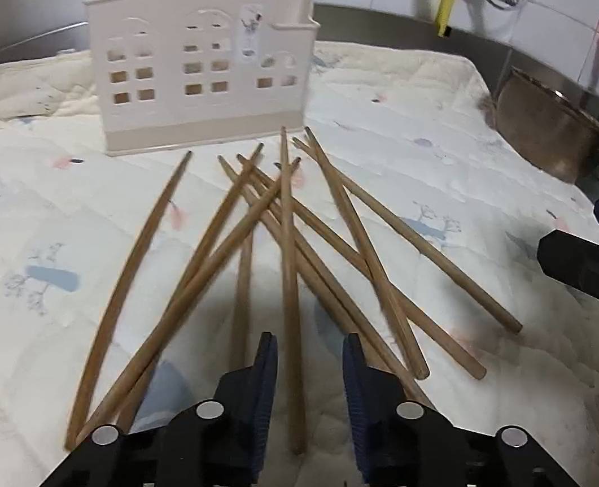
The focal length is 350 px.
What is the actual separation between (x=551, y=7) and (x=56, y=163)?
0.750 metres

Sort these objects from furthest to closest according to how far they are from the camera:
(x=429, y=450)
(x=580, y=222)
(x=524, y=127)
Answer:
(x=524, y=127) → (x=580, y=222) → (x=429, y=450)

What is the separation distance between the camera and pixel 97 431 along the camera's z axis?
6.3cm

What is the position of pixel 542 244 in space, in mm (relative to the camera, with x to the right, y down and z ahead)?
(96, 0, 113)

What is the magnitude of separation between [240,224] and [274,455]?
0.141 metres

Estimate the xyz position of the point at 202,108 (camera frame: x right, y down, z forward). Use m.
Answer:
(-0.082, -0.114, 0.271)

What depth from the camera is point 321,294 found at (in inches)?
7.43

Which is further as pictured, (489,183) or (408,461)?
(489,183)

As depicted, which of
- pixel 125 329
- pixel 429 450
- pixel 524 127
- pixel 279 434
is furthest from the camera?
pixel 524 127

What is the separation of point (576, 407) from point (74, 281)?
32.1 cm

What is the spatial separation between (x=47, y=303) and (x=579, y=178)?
1.884 feet

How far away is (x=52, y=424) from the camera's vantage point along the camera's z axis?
0.119 metres

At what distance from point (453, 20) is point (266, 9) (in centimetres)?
38.0

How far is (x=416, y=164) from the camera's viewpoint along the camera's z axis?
0.310m

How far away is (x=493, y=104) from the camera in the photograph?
0.482 m

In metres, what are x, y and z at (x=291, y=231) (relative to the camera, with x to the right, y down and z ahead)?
(-0.005, -0.008, 0.220)

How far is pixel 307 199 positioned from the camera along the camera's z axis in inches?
9.97

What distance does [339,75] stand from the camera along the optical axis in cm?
40.1

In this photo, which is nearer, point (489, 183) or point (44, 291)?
point (44, 291)

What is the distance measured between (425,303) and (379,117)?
255 millimetres

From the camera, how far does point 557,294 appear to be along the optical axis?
21.1 centimetres

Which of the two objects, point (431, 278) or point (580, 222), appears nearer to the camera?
point (431, 278)

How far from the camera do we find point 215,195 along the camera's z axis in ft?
0.808
